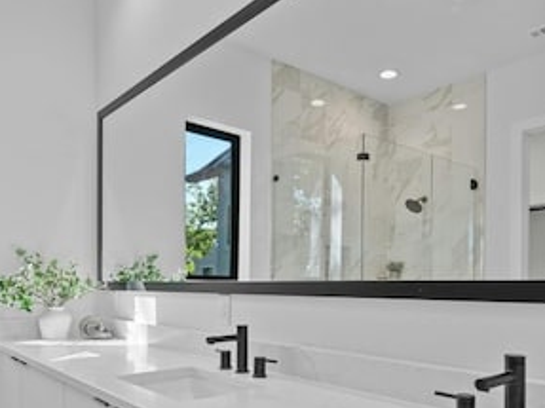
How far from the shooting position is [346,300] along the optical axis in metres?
1.43

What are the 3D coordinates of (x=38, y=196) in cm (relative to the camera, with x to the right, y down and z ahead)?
(-121, -2, 274)

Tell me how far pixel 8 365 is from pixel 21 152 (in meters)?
1.08

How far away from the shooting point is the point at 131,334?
8.08ft

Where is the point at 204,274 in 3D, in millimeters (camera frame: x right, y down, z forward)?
(-269, 290, 2028)

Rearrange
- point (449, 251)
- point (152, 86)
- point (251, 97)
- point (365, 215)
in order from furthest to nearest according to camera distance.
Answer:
1. point (152, 86)
2. point (251, 97)
3. point (365, 215)
4. point (449, 251)

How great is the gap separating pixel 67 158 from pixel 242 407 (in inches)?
83.5

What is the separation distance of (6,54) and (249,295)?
1907mm

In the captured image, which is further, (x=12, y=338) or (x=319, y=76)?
(x=12, y=338)

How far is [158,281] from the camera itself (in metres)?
2.33

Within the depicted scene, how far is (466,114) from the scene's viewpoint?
1.18 m

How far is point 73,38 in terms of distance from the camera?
9.86 feet

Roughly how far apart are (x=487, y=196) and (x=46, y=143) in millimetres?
2384

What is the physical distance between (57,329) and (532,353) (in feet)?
7.20

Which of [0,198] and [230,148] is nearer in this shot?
[230,148]

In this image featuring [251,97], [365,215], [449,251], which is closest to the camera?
[449,251]

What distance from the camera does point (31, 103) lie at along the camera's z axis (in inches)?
110

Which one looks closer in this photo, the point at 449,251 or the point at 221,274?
the point at 449,251

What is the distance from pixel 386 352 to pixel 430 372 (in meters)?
0.17

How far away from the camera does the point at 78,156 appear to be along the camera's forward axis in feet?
9.58

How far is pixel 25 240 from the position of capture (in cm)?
267

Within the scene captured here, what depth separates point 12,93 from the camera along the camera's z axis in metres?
2.75

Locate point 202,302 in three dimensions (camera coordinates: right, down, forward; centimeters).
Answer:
(-28, 41, 204)
